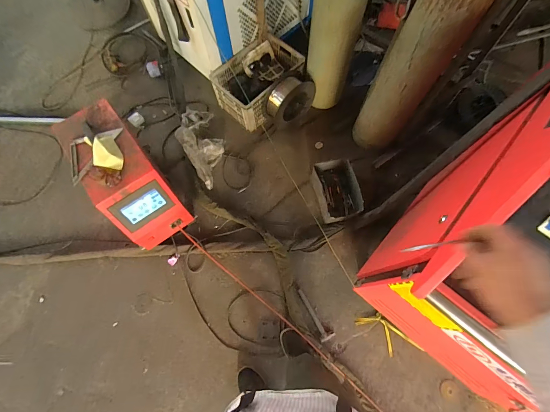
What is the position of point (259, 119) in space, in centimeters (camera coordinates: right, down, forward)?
(-8.3, -47.1, 157.1)

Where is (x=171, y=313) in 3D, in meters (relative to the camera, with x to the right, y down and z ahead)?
(-0.481, 0.500, 1.337)

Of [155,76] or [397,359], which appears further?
[155,76]

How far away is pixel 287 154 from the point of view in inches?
63.15

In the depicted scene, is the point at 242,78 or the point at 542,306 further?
the point at 242,78

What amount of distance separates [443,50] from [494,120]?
345 mm

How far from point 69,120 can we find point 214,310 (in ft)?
3.33

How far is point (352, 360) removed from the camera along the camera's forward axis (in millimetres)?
1258

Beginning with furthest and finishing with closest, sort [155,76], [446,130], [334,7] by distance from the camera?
1. [155,76]
2. [446,130]
3. [334,7]

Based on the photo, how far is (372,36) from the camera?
1.80 metres

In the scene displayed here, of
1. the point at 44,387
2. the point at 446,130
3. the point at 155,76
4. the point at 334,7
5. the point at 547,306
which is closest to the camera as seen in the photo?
the point at 547,306

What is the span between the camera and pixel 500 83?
4.491 ft

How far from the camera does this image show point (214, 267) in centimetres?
137.3

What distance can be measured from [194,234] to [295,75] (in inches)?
39.24

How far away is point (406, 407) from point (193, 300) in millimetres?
1021

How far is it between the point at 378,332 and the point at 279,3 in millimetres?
1745

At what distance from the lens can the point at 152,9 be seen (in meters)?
1.54

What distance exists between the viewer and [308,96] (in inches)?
61.83

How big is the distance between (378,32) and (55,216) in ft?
7.07

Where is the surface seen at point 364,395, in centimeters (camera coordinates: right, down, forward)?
(36.4, 77.3, 116.9)

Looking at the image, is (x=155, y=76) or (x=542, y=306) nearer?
(x=542, y=306)

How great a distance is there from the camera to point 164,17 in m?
1.39

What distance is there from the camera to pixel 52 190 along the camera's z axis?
1.59 metres
